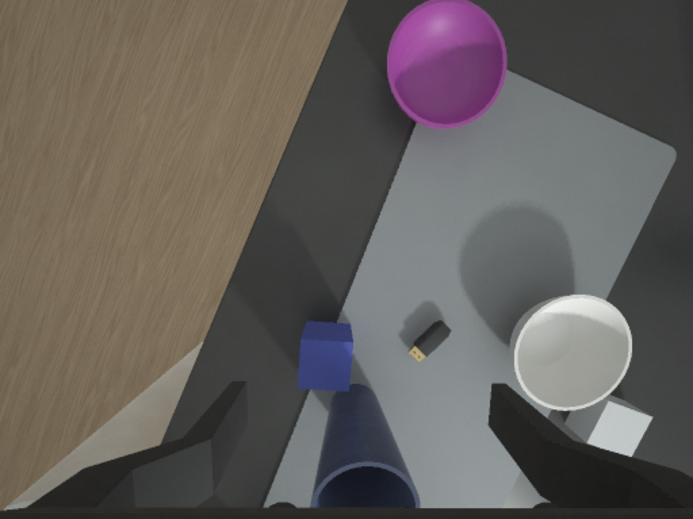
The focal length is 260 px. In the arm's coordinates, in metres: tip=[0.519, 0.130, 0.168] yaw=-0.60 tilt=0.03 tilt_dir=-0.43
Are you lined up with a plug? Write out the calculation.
Plug: pixel (429, 341)
Spot straight below the gripper: (348, 293)
Gap right in the picture ~ 0.074 m
Gap up in the picture ~ -0.040 m
Picture right, in the arm's axes = (cos(yaw), sin(yaw)) = (cos(-0.60), sin(-0.60)) = (0.825, -0.565)
Picture up, in the arm's axes = (-sin(yaw), cos(yaw)) = (0.565, 0.825)
Move = gap right * picture right + gap up * picture up = 0.074 * (0.825, -0.565) + (-0.040) * (0.565, 0.825) = (0.038, -0.075) m
New position = tip + move = (0.519, 0.130) + (0.038, -0.075) = (0.557, 0.055) m
Distance to move = sqrt(0.038**2 + (-0.075)**2) = 0.084 m
Lined up (within 0.02 m)? 0.084 >= 0.02, so no
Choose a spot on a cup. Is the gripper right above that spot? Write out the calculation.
Cup: pixel (360, 446)
Spot straight below the gripper: (348, 293)
Gap right in the picture ~ 0.005 m
Gap up in the picture ~ -0.079 m
Picture right, in the arm's axes = (cos(yaw), sin(yaw)) = (cos(-0.60), sin(-0.60)) = (0.825, -0.565)
Picture up, in the arm's axes = (-sin(yaw), cos(yaw)) = (0.565, 0.825)
Move = gap right * picture right + gap up * picture up = 0.005 * (0.825, -0.565) + (-0.079) * (0.565, 0.825) = (-0.041, -0.068) m
New position = tip + move = (0.519, 0.130) + (-0.041, -0.068) = (0.478, 0.062) m
Distance to move = sqrt((-0.041)**2 + (-0.068)**2) = 0.079 m
Lined up (within 0.02 m)? 0.079 >= 0.02, so no
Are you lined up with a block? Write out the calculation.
Block: pixel (325, 356)
Spot straight below the gripper: (348, 293)
Gap right in the picture ~ -0.019 m
Gap up in the picture ~ -0.040 m
Picture right, in the arm's axes = (cos(yaw), sin(yaw)) = (cos(-0.60), sin(-0.60)) = (0.825, -0.565)
Picture up, in the arm's axes = (-sin(yaw), cos(yaw)) = (0.565, 0.825)
Move = gap right * picture right + gap up * picture up = -0.019 * (0.825, -0.565) + (-0.040) * (0.565, 0.825) = (-0.038, -0.022) m
New position = tip + move = (0.519, 0.130) + (-0.038, -0.022) = (0.481, 0.108) m
Distance to move = sqrt((-0.038)**2 + (-0.022)**2) = 0.044 m
Lined up (within 0.02 m)? 0.044 >= 0.02, so no
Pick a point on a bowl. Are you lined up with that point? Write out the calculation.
Bowl: pixel (445, 62)
Spot straight below the gripper: (348, 293)
Gap right in the picture ~ 0.076 m
Gap up in the picture ~ 0.196 m
Picture right, in the arm's axes = (cos(yaw), sin(yaw)) = (cos(-0.60), sin(-0.60)) = (0.825, -0.565)
Picture up, in the arm's axes = (-sin(yaw), cos(yaw)) = (0.565, 0.825)
Move = gap right * picture right + gap up * picture up = 0.076 * (0.825, -0.565) + 0.196 * (0.565, 0.825) = (0.173, 0.119) m
New position = tip + move = (0.519, 0.130) + (0.173, 0.119) = (0.692, 0.249) m
Distance to move = sqrt(0.173**2 + 0.119**2) = 0.210 m
Lined up (within 0.02 m)? 0.210 >= 0.02, so no
